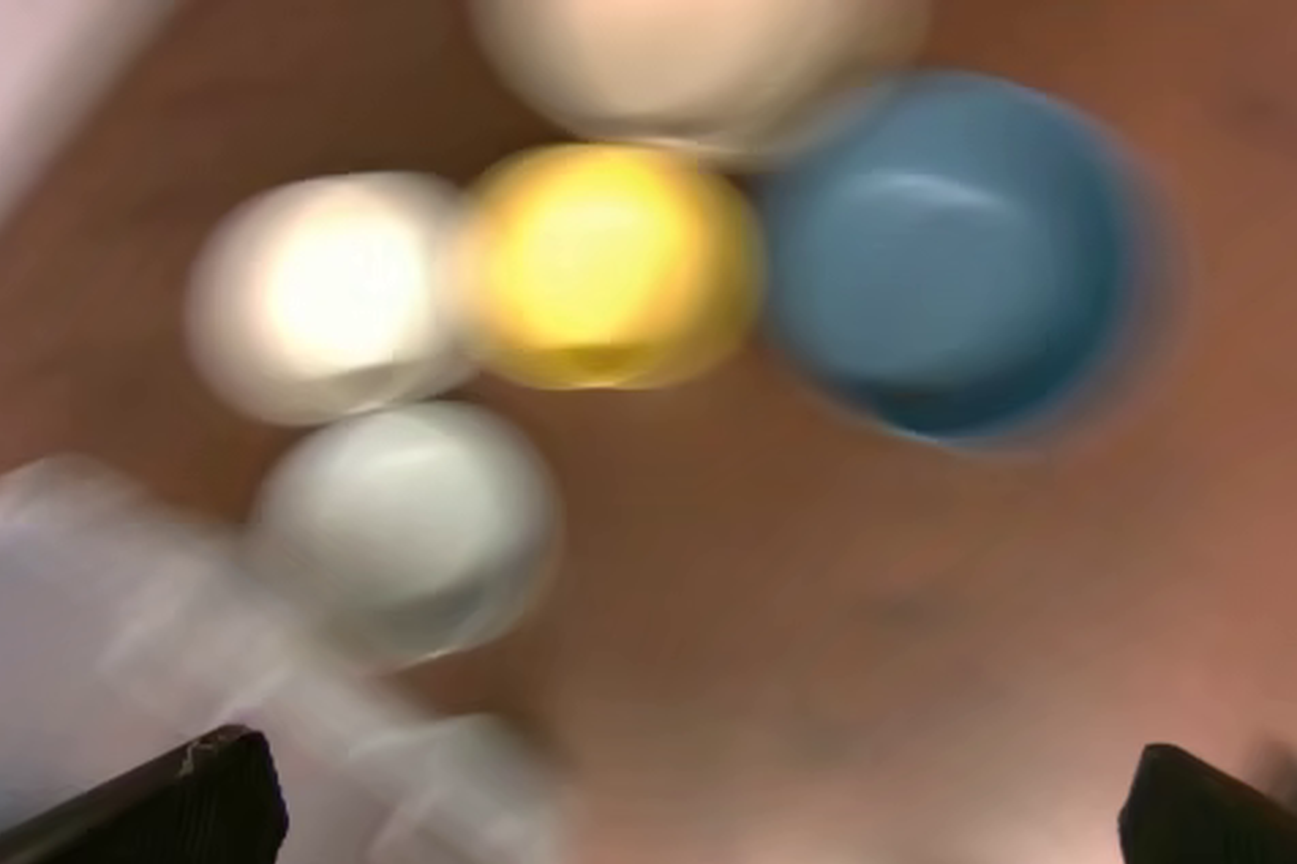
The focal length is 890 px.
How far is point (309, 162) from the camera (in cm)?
47.1
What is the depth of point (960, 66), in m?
0.450
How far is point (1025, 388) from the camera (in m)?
0.434
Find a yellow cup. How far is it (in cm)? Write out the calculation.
Position in the image: (608, 241)
Edge pixels: (461, 267), (758, 267)
Size in pixels = 758 − 461 = 297 px
Real size ≈ 15.3 cm
Depth = focal length × real size / size in pixels = 890 × 15.3 / 297 = 45.8 cm
